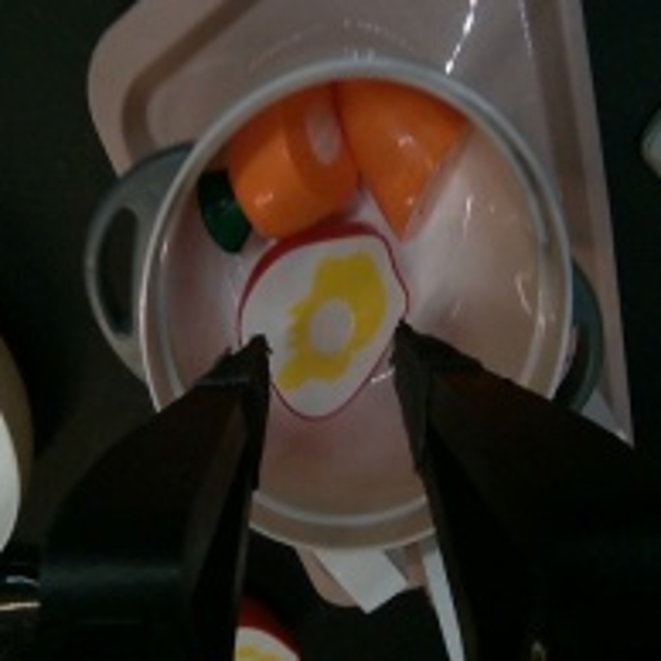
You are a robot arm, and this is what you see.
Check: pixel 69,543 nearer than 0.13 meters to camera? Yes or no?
yes

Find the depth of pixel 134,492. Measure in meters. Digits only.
0.077

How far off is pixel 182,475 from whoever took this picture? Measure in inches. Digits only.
3.2

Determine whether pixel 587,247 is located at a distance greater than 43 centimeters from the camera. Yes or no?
no

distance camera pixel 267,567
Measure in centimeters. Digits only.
26.3

